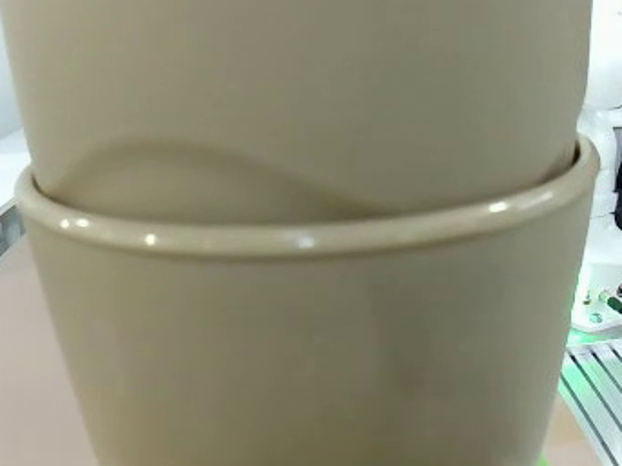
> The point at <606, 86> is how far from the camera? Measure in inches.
about 26.4 in
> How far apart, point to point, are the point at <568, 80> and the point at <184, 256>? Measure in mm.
about 44 mm
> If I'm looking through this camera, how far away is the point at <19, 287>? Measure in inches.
about 28.5 in
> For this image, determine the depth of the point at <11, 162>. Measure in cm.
about 146.1 cm
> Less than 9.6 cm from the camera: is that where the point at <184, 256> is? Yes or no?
yes
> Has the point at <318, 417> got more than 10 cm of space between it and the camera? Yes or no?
no
